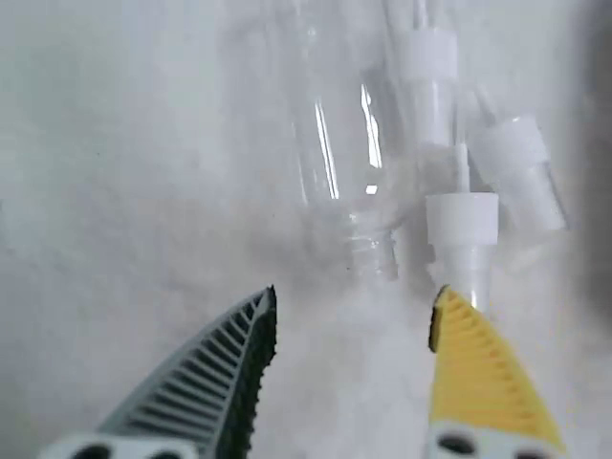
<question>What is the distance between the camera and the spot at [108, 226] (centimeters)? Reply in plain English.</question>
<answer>That's 17.1 cm.</answer>
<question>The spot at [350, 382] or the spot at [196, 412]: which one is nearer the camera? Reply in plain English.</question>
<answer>Should be the spot at [196, 412].</answer>
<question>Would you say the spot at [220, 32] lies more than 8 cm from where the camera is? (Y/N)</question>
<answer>Y</answer>
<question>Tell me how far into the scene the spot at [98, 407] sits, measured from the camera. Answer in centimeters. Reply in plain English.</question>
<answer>It's about 16.5 cm away.</answer>
